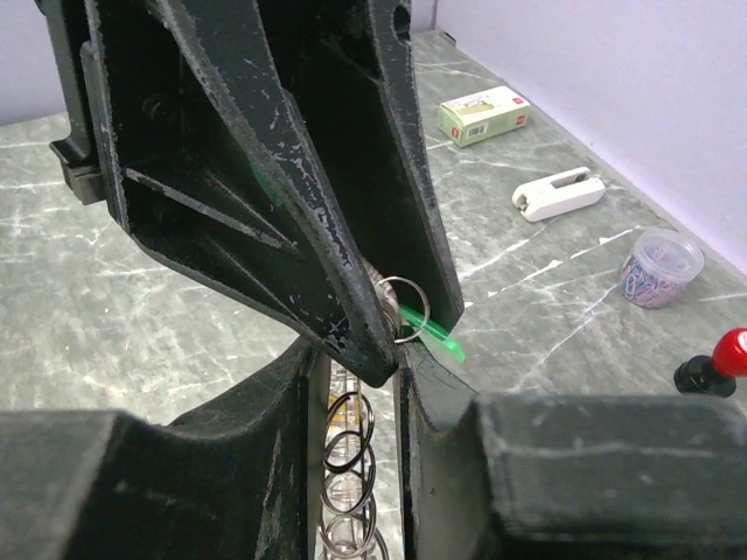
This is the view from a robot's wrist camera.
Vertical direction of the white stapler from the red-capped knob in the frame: up
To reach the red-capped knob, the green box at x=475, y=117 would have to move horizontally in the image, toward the right.
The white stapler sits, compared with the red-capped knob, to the left in the photo.
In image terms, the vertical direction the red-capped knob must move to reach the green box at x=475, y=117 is up.
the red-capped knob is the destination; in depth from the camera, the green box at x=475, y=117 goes closer
